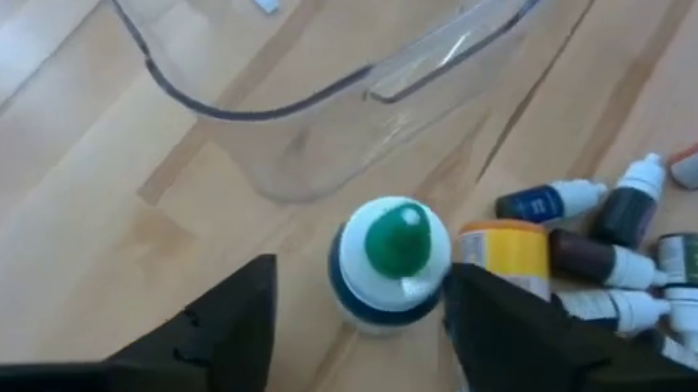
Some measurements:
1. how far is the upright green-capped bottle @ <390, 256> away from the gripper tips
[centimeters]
0.8 centimeters.
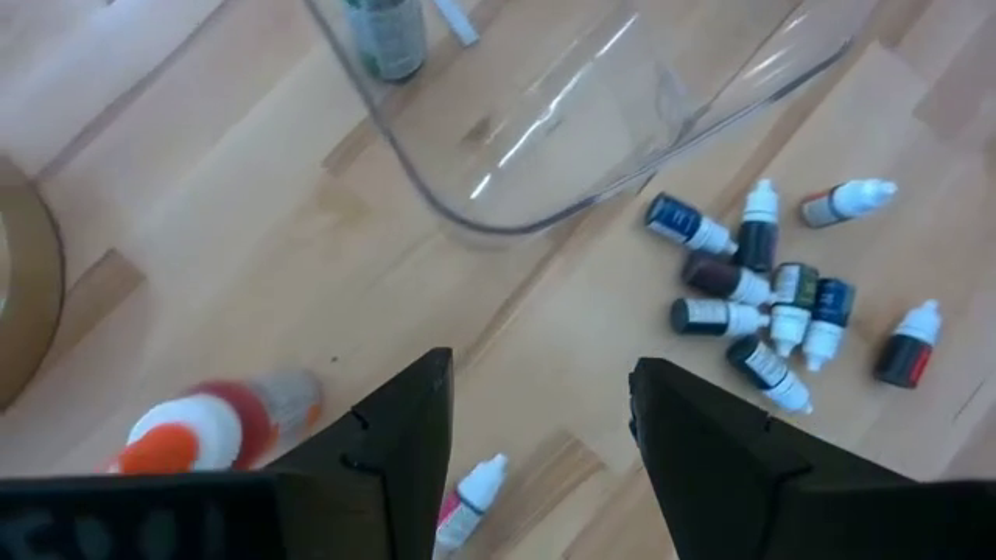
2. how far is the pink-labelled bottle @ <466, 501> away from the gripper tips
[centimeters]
14.5 centimeters.
